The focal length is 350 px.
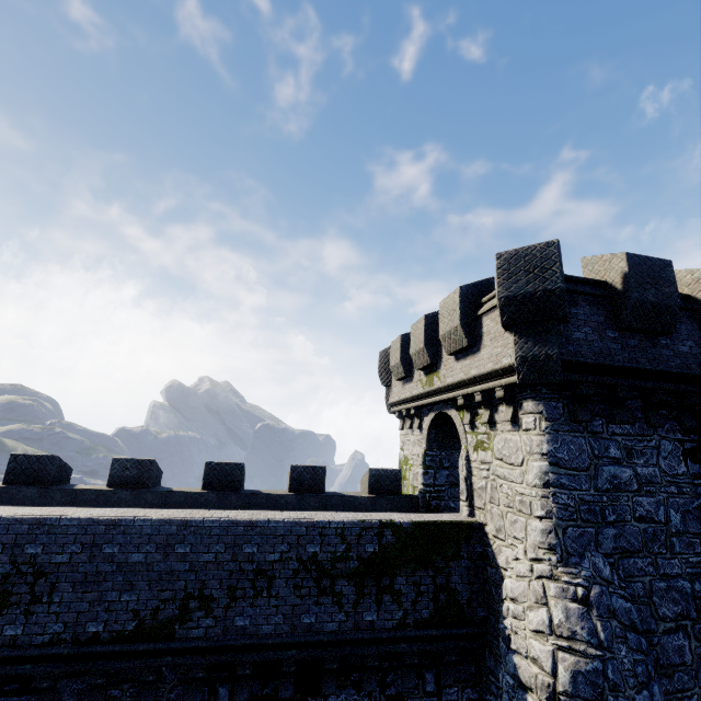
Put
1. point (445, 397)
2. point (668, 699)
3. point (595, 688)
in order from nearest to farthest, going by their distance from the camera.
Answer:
1. point (595, 688)
2. point (668, 699)
3. point (445, 397)

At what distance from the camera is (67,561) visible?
7590mm

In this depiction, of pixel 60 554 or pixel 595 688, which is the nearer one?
pixel 595 688

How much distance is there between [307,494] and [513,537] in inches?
273

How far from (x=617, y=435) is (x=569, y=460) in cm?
150

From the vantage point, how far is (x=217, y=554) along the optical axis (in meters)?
8.18

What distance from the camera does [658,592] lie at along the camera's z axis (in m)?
7.40

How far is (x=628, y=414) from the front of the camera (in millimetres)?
8320

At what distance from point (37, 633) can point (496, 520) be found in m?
10.5

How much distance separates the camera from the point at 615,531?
7527 millimetres

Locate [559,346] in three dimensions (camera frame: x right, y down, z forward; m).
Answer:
(4.64, -0.09, 7.80)

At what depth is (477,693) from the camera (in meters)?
9.03

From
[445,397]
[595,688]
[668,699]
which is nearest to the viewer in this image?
[595,688]

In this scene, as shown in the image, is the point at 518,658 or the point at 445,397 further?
the point at 445,397

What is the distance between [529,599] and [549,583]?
587 millimetres

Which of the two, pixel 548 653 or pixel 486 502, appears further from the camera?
pixel 486 502

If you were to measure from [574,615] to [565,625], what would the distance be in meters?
0.26

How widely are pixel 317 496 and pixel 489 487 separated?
6073mm

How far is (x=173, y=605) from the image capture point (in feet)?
25.5

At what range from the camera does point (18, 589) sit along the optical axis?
288 inches

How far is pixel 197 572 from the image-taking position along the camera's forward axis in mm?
8023

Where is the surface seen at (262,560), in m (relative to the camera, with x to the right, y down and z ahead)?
(-2.10, 4.99, 8.34)

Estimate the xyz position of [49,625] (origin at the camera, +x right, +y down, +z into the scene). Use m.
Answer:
(-6.24, 5.72, 7.28)
